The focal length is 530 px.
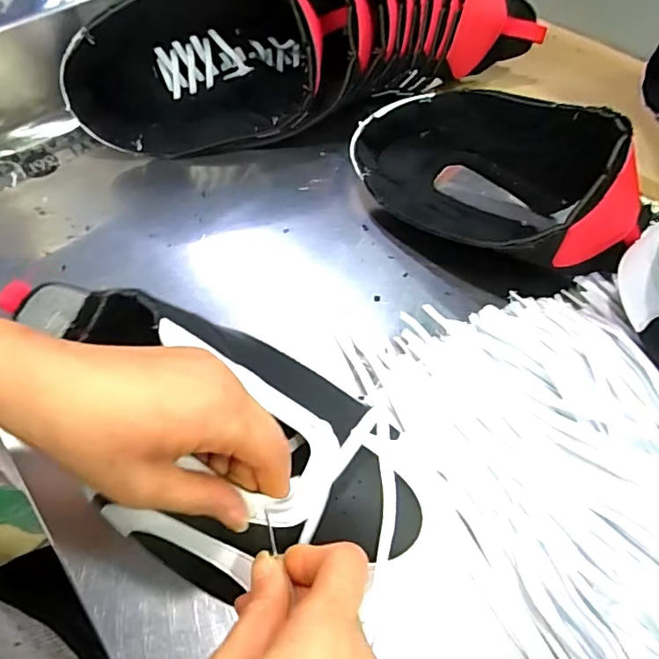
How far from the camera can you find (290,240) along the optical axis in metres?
0.45

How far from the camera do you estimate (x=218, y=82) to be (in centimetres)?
54.3

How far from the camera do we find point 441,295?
0.41 m

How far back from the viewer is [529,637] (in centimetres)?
26.6

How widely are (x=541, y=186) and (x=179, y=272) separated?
0.32 metres

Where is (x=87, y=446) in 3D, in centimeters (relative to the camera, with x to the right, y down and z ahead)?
(-9.6, 4.6, 20.7)

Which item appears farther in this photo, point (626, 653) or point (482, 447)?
point (482, 447)

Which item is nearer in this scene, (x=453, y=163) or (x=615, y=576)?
(x=615, y=576)

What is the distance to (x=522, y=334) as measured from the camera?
1.131ft

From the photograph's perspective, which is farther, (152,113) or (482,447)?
(152,113)

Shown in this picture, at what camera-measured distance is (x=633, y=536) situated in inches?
10.63

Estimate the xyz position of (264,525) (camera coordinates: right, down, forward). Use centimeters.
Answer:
(-3.4, 10.2, 27.2)

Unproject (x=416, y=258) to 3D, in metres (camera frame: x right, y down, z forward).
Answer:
(0.072, -0.059, 0.434)

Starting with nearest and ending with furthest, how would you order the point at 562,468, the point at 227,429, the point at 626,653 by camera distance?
the point at 227,429 → the point at 626,653 → the point at 562,468

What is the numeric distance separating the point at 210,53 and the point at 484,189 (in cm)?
30.3

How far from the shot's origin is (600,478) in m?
0.29

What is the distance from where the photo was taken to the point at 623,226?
380 mm

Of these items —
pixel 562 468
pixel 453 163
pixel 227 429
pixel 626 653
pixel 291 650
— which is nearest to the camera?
pixel 291 650

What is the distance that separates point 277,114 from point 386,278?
0.23 metres

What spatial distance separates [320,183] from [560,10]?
42.9 centimetres

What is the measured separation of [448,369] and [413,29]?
1.139ft

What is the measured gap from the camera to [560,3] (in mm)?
655

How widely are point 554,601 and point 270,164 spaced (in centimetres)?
43.8
